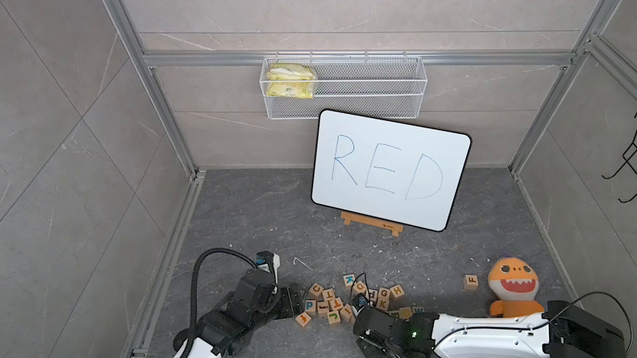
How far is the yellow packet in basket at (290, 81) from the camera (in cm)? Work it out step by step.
Edges: (266, 81), (313, 81)
Real size ≈ 12.3 cm
Apparent size = 313 - 266 = 47 px
Focal length ≈ 340 px
Distance = focal length * real size / apparent size = 340 * 12.3 / 47 = 89.0 cm
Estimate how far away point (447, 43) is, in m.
0.92
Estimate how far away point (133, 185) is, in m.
0.94
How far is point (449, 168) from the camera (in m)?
0.92
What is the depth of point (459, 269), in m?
0.98
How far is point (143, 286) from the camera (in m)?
1.00
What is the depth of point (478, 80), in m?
1.01
